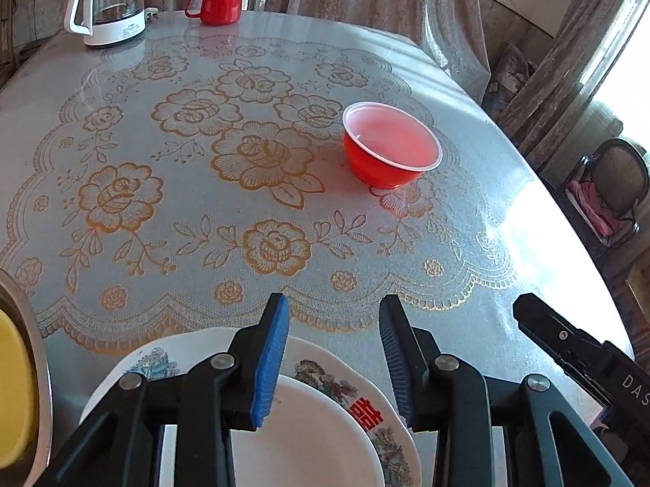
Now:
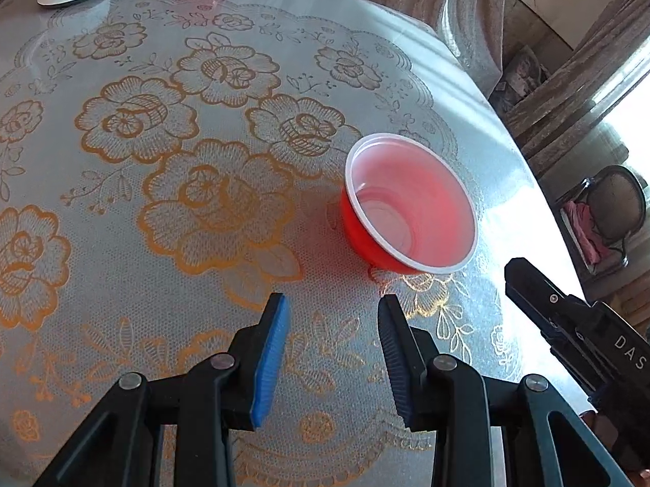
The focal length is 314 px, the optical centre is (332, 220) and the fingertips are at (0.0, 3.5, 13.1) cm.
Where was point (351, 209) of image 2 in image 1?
[352, 142]
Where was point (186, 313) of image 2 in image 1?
[249, 211]
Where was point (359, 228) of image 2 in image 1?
[359, 151]
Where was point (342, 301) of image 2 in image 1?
[353, 205]
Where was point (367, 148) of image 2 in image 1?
[355, 111]
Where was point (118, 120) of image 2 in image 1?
[185, 114]
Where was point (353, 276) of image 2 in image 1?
[359, 192]
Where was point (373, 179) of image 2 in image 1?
[366, 134]
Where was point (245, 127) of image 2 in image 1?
[274, 114]
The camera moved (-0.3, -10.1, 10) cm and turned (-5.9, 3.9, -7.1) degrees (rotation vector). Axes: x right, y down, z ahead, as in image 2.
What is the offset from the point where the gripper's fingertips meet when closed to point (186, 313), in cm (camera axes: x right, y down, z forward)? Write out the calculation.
Same point in image 1: (249, 211)
Lens distortion: too large to triangulate
Depth ≈ 16.5 cm
Right of the camera ≈ -8.6 cm
Down from the camera ≈ 5.5 cm
Offset = (right, down, depth) − fingertips = (-8.6, 5.5, 16.5) − (0.0, 3.5, 13.1) = (-8.6, 2.0, 3.4) cm
Between the fingers? no
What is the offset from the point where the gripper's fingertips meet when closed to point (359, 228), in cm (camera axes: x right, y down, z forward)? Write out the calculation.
Same point in image 1: (359, 151)
Lens distortion: small
Corrected for the turn = (359, 151) rotated by (5.9, -3.9, 7.1) degrees = (349, 119)
Parallax in y = 119 − 228 = -109 px
Pixels from centre = 119 − 220 = -101 px
Depth = (focal length × move down − pixels from centre × move ahead) / parallax = (314 × (-10.1) − (-101) × 10) / (-109) = (-3171.4 − (-1010)) / (-109) = -2161.4 / (-109) = 19.8 cm
Right of the camera = (x − centre x) × depth / focal length = (359 − 332) × 19.8 / 314 = 1.7 cm
Down from the camera = (y − centre y) × depth / focal length = (228 − 220) × 19.8 / 314 = 0.5 cm
Offset = (right, down, depth) − fingertips = (1.7, 0.5, 19.8) − (0.0, 3.5, 13.1) = (1.7, -3.0, 6.7) cm
Between the fingers? no
